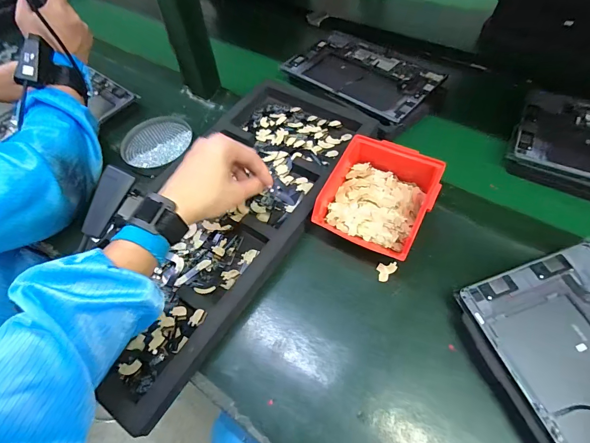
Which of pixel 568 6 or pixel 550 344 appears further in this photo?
pixel 568 6

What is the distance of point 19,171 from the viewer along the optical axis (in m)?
0.392

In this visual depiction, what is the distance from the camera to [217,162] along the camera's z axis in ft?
1.144

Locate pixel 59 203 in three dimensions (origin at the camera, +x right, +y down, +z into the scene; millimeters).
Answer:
(-307, -23, 429)

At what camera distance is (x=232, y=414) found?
0.336 m

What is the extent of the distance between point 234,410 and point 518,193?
48.0 cm

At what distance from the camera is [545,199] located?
46.8 centimetres

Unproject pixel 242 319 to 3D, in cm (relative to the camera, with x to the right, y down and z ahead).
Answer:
(-6.1, 11.3, 38.0)

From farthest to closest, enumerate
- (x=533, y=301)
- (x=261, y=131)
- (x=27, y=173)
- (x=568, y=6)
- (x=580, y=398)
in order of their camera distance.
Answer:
(x=568, y=6) > (x=261, y=131) > (x=27, y=173) > (x=533, y=301) > (x=580, y=398)

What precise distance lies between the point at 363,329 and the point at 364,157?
0.755ft

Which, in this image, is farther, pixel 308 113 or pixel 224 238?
pixel 308 113

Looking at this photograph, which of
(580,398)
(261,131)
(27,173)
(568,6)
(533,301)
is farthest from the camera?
(568,6)

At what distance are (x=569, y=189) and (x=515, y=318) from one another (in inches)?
9.16

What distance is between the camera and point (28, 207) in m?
0.403

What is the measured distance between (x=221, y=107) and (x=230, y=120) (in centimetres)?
8.0

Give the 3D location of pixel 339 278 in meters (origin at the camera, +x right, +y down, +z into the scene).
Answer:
(0.056, 0.071, 0.408)

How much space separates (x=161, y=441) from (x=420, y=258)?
87.4cm

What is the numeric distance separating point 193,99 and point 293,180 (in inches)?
11.01

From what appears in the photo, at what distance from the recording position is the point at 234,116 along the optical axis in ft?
1.764

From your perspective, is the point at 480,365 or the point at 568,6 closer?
the point at 480,365

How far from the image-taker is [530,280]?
1.168 ft

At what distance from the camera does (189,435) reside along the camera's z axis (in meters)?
0.882

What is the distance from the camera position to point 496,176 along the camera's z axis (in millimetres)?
499
